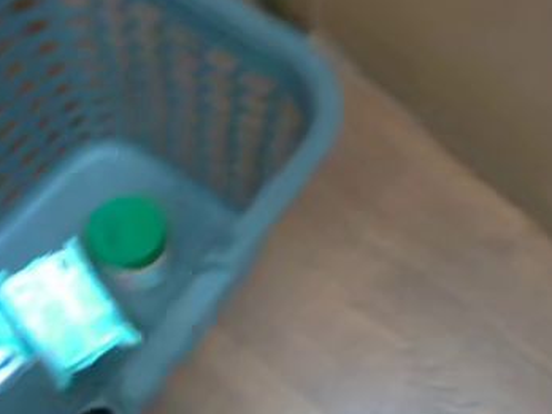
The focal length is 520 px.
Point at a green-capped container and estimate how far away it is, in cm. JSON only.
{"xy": [129, 230], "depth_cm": 45.8}
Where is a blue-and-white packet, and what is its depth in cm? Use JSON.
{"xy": [37, 319], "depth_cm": 47.0}
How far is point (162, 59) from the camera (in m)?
0.431
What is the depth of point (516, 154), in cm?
66.8
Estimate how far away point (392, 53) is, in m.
0.697
